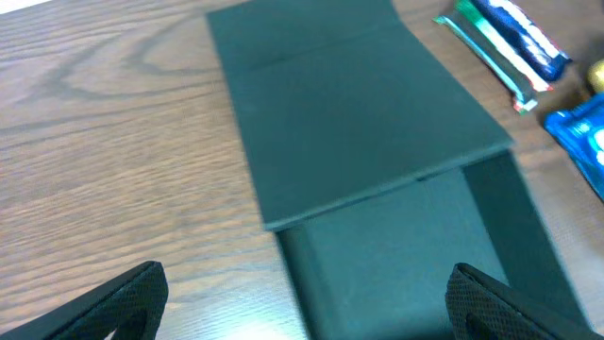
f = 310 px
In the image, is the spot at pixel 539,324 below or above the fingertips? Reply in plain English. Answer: The spot at pixel 539,324 appears below the fingertips in the image.
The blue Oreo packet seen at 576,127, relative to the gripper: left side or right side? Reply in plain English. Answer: The blue Oreo packet seen at 576,127 lies to the gripper's right.
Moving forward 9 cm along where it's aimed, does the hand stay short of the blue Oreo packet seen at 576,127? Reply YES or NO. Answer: YES
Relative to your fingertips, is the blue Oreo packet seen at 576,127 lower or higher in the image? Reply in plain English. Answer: In the image, the blue Oreo packet seen at 576,127 appears higher than the fingertips.
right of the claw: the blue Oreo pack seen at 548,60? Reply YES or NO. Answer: YES
